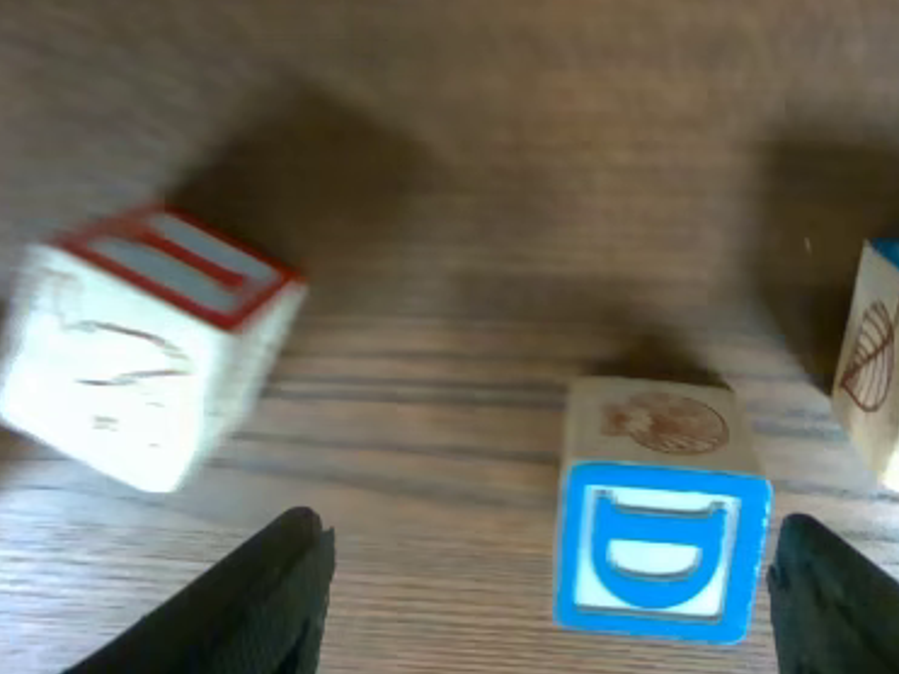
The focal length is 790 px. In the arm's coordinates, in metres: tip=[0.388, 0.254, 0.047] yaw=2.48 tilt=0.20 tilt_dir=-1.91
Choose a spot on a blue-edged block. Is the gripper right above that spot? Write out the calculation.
Blue-edged block: at (662, 532)
Going straight down, the gripper lands at: (554, 467)
Gap right in the picture ≈ 0.016 m
Gap up in the picture ≈ -0.008 m
Picture right, in the arm's axes = (cos(yaw), sin(yaw)) = (cos(2.48), sin(2.48)) = (-0.789, 0.614)
Picture up, in the arm's axes = (-sin(yaw), cos(yaw)) = (-0.614, -0.789)
Move = gap right × picture right + gap up × picture up = 0.016 × (-0.789, 0.614) + (-0.008) × (-0.614, -0.789) = (-0.008, 0.016) m
Target = tip + move = (0.388, 0.254) + (-0.008, 0.016) = (0.380, 0.270) m
Length of the move = √((-0.008)² + 0.016²) = 0.018 m
Lined up (within 0.02 m)? 0.018 < 0.02, so yes
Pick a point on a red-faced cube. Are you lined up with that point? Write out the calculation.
Red-faced cube: at (151, 316)
Going straight down, the gripper lands at: (554, 467)
Gap right in the picture ≈ -0.057 m
Gap up in the picture ≈ 0.023 m
Picture right, in the arm's axes = (cos(yaw), sin(yaw)) = (cos(2.48), sin(2.48)) = (-0.789, 0.614)
Picture up, in the arm's axes = (-sin(yaw), cos(yaw)) = (-0.614, -0.789)
Move = gap right × picture right + gap up × picture up = -0.057 × (-0.789, 0.614) + 0.023 × (-0.614, -0.789) = (0.031, -0.053) m
Target = tip + move = (0.388, 0.254) + (0.031, -0.053) = (0.419, 0.201) m
Length of the move = √(0.031² + (-0.053)²) = 0.061 m
Lined up (within 0.02 m)? 0.061 ≥ 0.02, so no
